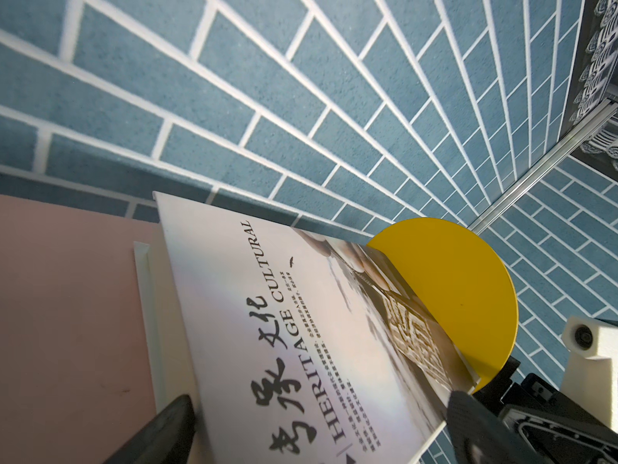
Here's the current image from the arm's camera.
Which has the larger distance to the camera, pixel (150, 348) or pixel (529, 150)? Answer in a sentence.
Of pixel (150, 348) and pixel (529, 150), the one farther from the camera is pixel (529, 150).
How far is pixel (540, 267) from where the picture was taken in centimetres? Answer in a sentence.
The distance between the camera and pixel (540, 267) comes out to 67.1 cm.
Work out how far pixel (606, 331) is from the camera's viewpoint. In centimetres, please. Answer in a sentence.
From the viewpoint of this photo, pixel (606, 331) is 19.5 cm away.
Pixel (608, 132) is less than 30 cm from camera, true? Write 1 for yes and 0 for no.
0
